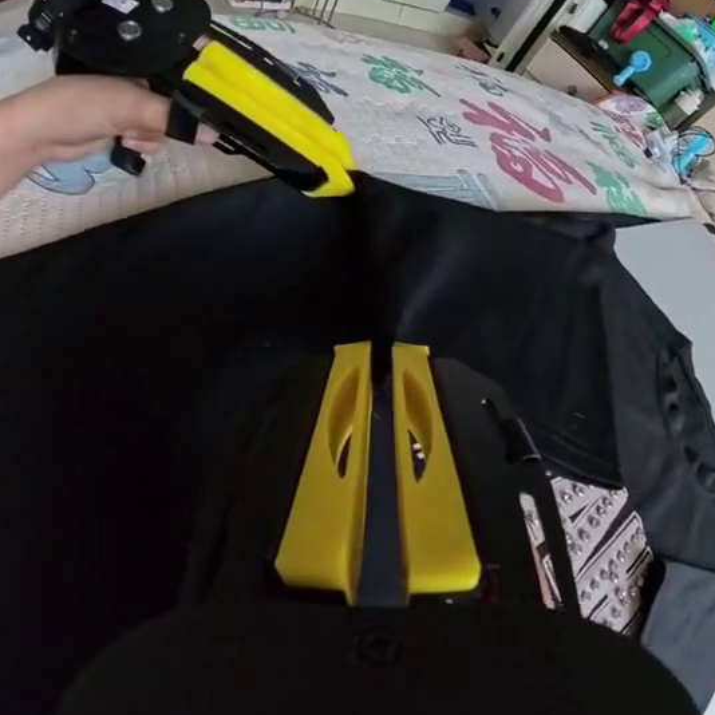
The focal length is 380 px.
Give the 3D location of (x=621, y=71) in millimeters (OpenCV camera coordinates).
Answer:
(1469, -1633, 1451)

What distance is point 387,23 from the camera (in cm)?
222.7

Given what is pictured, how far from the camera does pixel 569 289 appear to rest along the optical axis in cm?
41.4

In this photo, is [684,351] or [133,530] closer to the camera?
[133,530]

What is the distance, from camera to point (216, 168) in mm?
335

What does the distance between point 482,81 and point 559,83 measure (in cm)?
150.3

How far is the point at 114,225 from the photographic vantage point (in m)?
0.265

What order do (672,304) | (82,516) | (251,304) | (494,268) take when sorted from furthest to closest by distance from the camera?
1. (672,304)
2. (494,268)
3. (251,304)
4. (82,516)

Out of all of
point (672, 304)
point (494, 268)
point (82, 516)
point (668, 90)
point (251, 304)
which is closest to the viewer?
point (82, 516)

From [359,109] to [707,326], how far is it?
2.608ft

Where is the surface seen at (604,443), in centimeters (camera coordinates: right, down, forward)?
(25.1, 8.8, 33.1)

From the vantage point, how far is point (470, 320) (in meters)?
0.337

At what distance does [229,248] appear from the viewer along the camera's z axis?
28.9 cm

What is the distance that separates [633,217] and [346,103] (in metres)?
0.644

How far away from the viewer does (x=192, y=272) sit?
27.0 cm

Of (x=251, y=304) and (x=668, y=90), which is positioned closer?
(x=251, y=304)

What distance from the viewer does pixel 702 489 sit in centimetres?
36.4

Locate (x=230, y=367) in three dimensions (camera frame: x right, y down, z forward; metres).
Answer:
(-0.086, 0.007, 0.251)

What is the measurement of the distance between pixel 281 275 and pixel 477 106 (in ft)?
2.012

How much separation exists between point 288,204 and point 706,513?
63.7 centimetres

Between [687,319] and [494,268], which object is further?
[687,319]

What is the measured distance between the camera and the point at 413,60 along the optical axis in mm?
643

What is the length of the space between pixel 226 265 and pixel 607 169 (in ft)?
3.068
